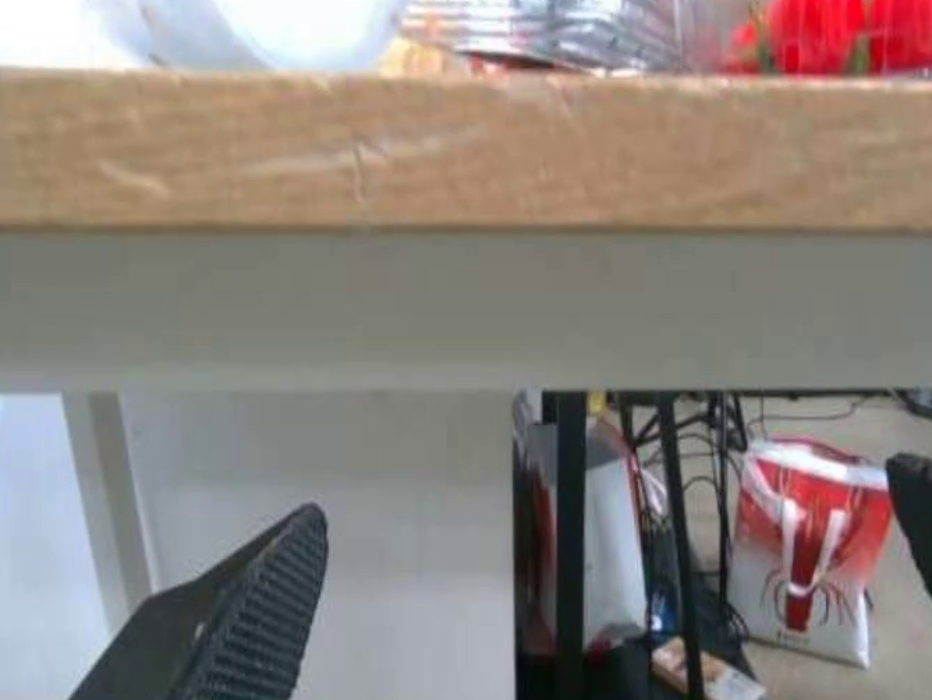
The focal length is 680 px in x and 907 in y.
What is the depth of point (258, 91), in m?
0.120
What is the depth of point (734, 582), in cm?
138.9
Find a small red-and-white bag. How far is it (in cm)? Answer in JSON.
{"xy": [804, 561], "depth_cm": 129.5}
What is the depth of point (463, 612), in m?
0.856
